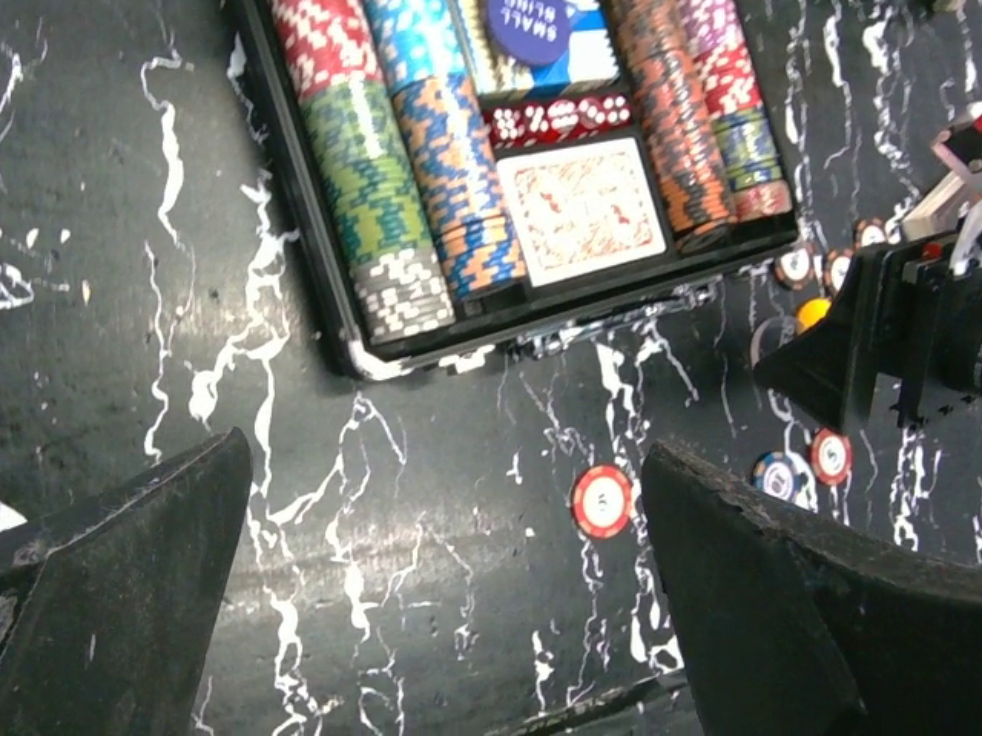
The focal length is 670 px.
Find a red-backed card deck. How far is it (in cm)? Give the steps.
Location: (579, 195)
Edges: (566, 147), (601, 269)
Size in pixels = √((601 − 566)² + (269 − 147)²) = 127 px
Physical size ≈ 6.7 cm
Depth = focal length × physical size ÷ size in pixels = 670 × 6.7 ÷ 127 = 35.3 cm
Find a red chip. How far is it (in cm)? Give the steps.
Location: (600, 494)
Edges: (602, 465), (602, 538)
Size in pixels = 538 − 465 = 73 px
Physical size ≈ 4.1 cm
Depth = focal length × physical size ÷ size in pixels = 670 × 4.1 ÷ 73 = 37.6 cm
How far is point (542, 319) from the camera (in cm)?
31.6
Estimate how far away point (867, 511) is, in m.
0.467
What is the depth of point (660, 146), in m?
0.361
